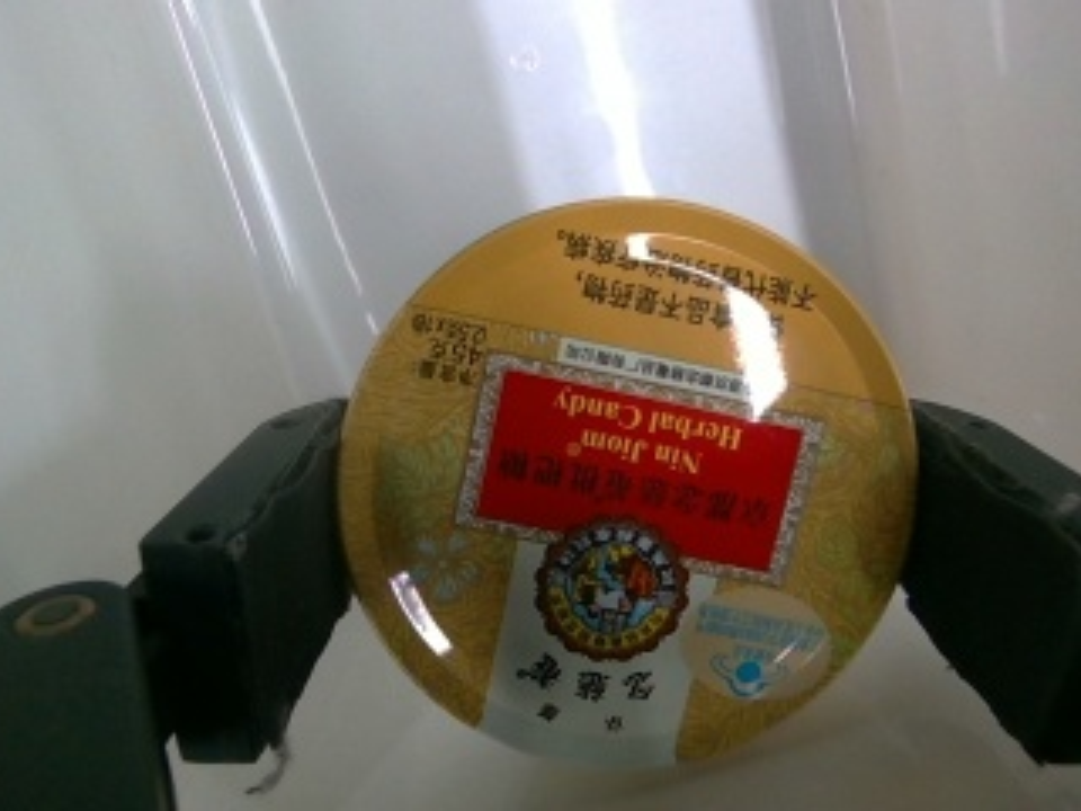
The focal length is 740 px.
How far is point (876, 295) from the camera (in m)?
0.189
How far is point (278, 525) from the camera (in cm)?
6.8
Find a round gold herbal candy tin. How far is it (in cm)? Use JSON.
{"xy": [626, 434], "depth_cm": 7.3}
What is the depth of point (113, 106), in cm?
16.6
